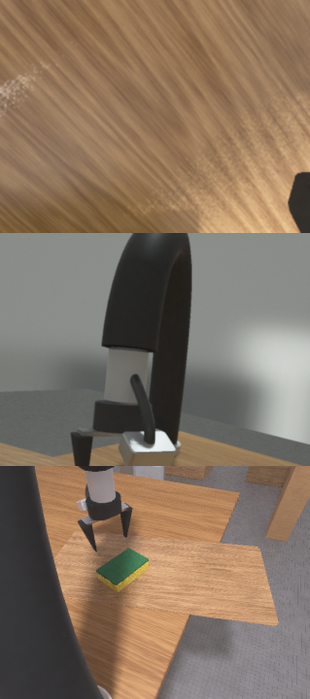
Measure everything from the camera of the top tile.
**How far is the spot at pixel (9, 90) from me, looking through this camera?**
I'd estimate 107 mm.

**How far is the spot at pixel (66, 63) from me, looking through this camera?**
I'd estimate 106 mm.

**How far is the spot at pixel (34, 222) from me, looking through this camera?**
I'd estimate 131 mm.

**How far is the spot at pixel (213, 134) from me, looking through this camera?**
I'd estimate 123 mm.

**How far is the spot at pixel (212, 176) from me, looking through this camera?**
I'd estimate 130 mm.

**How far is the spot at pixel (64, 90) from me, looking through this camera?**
I'd estimate 109 mm.

